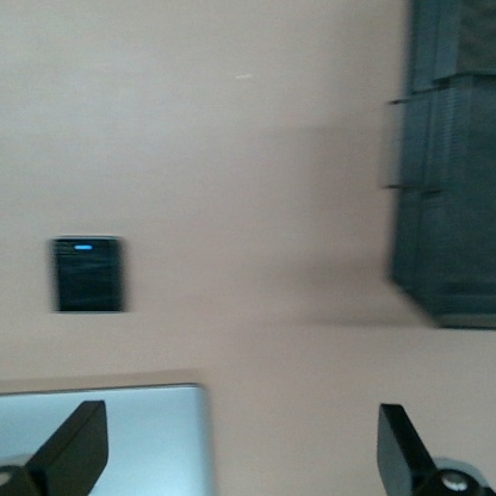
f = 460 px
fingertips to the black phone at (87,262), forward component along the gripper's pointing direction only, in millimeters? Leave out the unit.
339
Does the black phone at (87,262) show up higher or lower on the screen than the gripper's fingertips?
higher
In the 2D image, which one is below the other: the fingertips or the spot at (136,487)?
the spot at (136,487)
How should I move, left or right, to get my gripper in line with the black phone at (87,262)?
left
